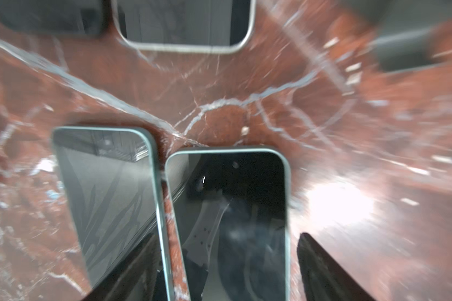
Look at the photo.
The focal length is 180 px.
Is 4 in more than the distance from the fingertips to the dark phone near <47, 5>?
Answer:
no
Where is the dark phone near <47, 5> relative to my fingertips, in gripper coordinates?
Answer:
left 3.9 in, up 4.1 in, forward 2.2 in
